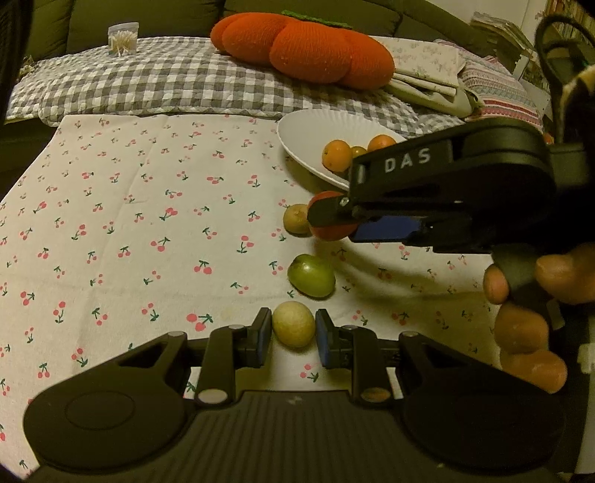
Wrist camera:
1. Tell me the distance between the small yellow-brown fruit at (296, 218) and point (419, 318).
13.3 cm
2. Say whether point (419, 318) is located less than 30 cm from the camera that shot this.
Yes
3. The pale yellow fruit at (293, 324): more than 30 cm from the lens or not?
No
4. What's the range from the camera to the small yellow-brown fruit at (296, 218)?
23.0 cm
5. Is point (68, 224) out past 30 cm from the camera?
No
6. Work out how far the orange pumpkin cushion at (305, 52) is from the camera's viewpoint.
33.8 cm
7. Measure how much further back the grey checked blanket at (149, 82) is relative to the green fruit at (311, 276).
13.2 cm
